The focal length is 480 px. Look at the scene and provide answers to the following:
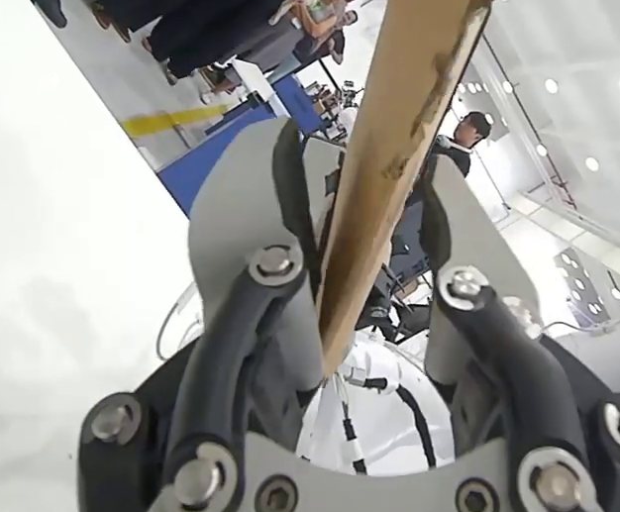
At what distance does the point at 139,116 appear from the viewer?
103.75 inches

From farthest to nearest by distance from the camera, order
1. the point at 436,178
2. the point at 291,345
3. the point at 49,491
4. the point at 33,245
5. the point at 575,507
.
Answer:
1. the point at 33,245
2. the point at 49,491
3. the point at 436,178
4. the point at 291,345
5. the point at 575,507

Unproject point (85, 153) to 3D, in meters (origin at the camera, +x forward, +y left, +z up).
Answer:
(0.540, 0.248, 0.114)

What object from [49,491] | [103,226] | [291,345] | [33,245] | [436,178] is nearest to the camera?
[291,345]

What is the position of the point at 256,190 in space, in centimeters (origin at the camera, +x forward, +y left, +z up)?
(10.6, 1.2, 1.4)

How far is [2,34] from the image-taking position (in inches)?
19.88

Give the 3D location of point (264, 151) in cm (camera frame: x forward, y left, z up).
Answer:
(11.2, 1.1, 2.5)

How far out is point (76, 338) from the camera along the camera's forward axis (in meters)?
0.400

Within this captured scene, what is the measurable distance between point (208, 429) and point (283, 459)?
0.011 m

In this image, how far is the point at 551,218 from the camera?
652.2 centimetres

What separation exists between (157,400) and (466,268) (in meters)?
0.058

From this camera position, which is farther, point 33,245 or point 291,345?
point 33,245

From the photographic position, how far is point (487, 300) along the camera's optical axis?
8.4 cm

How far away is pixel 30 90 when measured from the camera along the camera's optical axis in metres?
0.503

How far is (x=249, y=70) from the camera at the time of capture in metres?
2.377

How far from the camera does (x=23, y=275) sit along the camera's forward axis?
1.256 ft

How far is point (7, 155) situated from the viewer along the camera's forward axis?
16.87 inches

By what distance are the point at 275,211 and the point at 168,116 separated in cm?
318.3

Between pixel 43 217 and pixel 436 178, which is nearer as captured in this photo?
pixel 436 178

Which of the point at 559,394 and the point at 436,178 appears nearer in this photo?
the point at 559,394

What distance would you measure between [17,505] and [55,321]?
5.24 inches

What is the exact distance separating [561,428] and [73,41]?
9.319ft

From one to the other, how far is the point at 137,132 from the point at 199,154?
1475mm
